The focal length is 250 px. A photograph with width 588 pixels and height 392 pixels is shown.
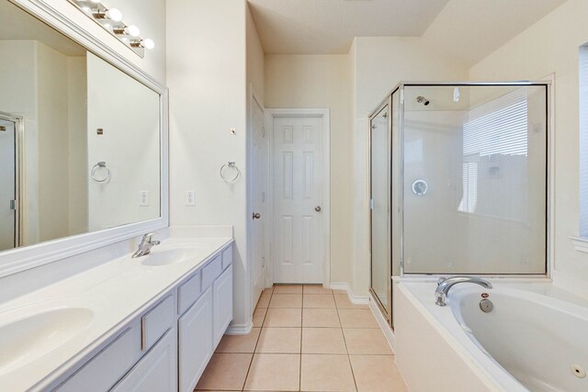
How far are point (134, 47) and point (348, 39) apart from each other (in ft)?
6.48

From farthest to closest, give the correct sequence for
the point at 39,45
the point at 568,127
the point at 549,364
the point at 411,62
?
the point at 411,62 > the point at 568,127 > the point at 549,364 > the point at 39,45

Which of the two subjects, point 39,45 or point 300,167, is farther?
point 300,167

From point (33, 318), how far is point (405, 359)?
1.74m

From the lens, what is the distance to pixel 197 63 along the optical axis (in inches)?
77.0

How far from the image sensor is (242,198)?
6.39 ft

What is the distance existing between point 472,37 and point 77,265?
3278mm

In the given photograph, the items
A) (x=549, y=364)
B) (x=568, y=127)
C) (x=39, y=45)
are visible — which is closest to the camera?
(x=39, y=45)

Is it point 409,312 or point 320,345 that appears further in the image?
point 320,345

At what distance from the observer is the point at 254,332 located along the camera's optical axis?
201 cm

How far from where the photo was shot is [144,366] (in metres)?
0.91

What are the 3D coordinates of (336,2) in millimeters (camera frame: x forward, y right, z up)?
(2070, 357, 1618)

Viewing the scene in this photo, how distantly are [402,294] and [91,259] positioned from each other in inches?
69.0

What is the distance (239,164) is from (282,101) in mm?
1278

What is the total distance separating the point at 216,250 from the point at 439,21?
107 inches

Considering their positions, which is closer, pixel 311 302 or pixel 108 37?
pixel 108 37

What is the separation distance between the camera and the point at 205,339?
144cm

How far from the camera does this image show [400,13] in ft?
7.13

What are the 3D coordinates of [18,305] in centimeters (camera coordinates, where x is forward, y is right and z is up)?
(89, -99, -39)

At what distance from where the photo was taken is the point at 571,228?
1557 mm

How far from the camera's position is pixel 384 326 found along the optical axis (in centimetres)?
202

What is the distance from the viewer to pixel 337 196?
2.86 m

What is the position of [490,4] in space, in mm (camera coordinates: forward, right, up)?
(1839, 1454, 1424)
